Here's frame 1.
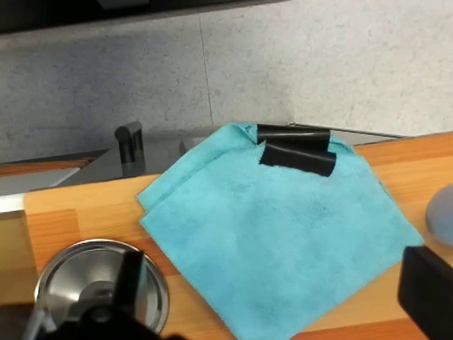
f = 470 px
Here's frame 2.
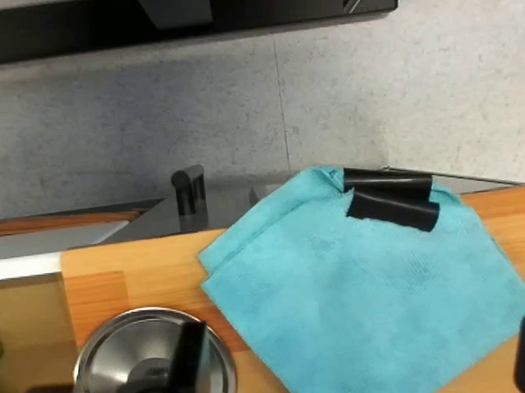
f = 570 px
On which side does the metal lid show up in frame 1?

Left

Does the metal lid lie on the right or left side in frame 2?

Left

